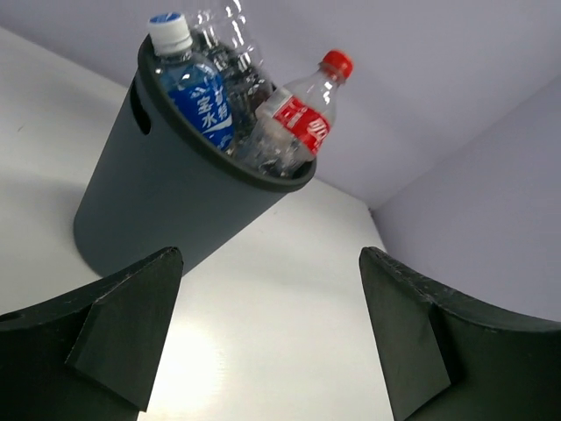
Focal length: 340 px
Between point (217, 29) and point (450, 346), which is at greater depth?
Point (217, 29).
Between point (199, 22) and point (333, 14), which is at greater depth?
Point (333, 14).
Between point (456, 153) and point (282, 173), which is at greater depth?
Point (456, 153).
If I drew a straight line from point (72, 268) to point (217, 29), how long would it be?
29.7 cm.
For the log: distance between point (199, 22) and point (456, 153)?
82.2 cm.
